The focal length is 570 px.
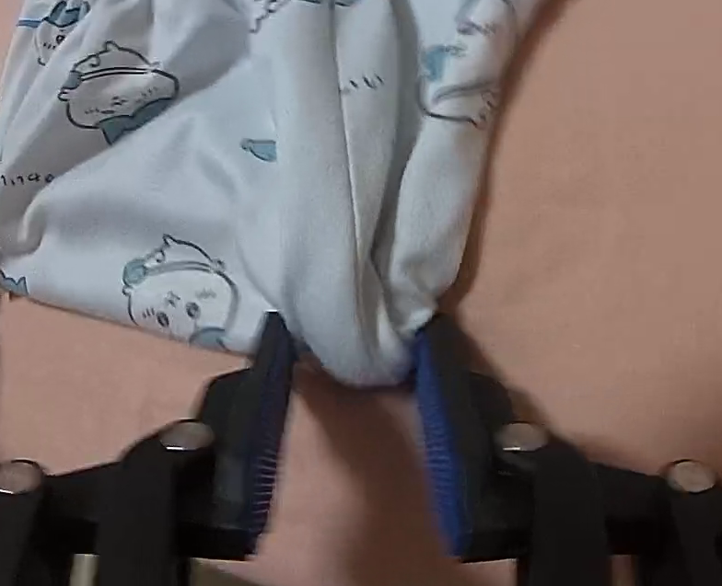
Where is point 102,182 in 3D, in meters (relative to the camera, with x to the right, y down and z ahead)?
(-0.078, -0.031, 0.155)

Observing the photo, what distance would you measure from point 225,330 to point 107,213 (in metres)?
0.055

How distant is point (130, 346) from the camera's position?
0.170m

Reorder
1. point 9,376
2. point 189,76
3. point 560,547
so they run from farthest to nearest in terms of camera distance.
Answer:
point 9,376 → point 189,76 → point 560,547

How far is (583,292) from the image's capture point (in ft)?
0.388

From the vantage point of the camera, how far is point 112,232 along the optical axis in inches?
6.18

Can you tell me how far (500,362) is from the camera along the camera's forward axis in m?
0.123

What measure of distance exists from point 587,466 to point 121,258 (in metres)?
0.136

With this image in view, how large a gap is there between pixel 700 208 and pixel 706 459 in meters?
0.055

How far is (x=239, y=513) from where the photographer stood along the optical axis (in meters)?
0.073

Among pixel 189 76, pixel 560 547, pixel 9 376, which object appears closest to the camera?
pixel 560 547

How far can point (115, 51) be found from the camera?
154 millimetres

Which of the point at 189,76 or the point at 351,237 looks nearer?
the point at 351,237

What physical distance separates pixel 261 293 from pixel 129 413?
68mm

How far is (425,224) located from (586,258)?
3.7cm

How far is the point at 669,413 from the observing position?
0.344 feet

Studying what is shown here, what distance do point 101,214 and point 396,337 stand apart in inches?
3.87

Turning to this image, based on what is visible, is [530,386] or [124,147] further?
[124,147]

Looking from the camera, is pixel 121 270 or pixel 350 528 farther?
pixel 121 270

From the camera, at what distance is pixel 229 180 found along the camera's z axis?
0.465 feet

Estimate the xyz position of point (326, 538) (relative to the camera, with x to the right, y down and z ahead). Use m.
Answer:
(-0.008, 0.062, 0.132)

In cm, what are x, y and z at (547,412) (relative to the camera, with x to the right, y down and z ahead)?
(4.0, 2.7, 11.7)

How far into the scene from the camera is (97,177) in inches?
6.16
